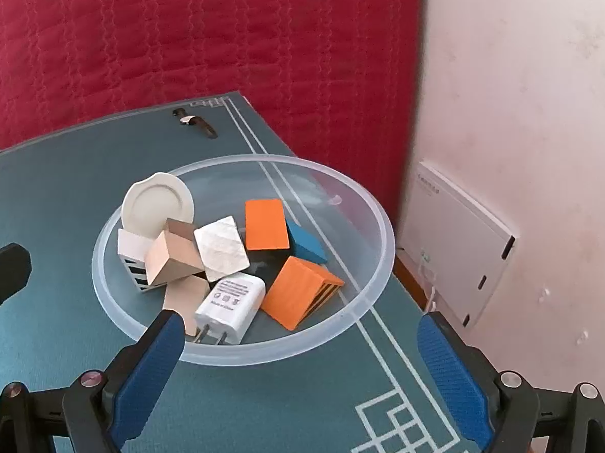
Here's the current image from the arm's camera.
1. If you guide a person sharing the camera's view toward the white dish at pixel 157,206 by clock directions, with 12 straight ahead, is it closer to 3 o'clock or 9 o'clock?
9 o'clock
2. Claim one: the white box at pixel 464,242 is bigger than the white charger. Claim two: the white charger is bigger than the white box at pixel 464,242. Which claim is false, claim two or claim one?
claim two
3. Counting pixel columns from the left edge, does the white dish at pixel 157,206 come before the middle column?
yes
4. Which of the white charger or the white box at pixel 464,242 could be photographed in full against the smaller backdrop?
the white charger
